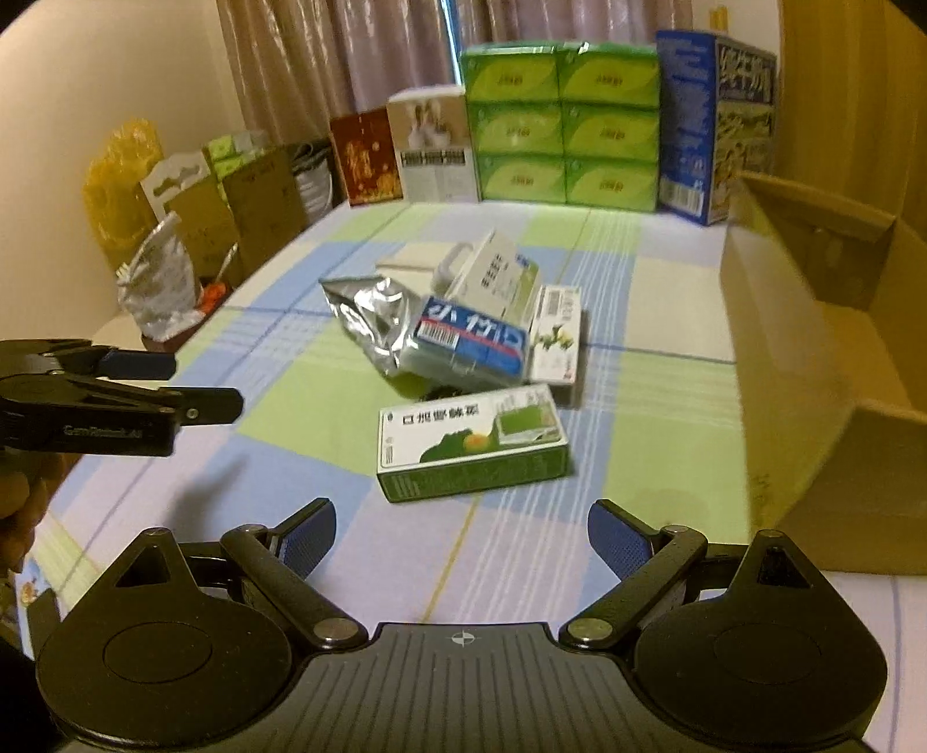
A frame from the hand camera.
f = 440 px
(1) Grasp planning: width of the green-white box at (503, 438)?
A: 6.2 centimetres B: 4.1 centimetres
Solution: A
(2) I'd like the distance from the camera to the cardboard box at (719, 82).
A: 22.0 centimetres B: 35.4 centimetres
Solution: B
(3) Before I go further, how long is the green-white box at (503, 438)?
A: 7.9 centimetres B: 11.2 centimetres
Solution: B
